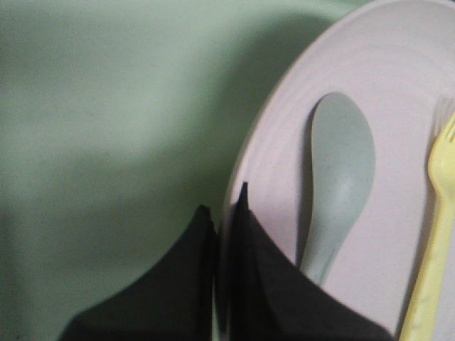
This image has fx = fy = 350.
- How distant is the plate seen at (387, 55) from the fork seen at (421, 314)? Measure in centimeters.
- It's about 15.4 cm.
- Camera-to-plate seen at (387, 55) range? Measure in centimeters.
- About 17.7 cm from the camera.
- How long is the spoon in reality? Measure in centimeters.
- About 8.0 cm.
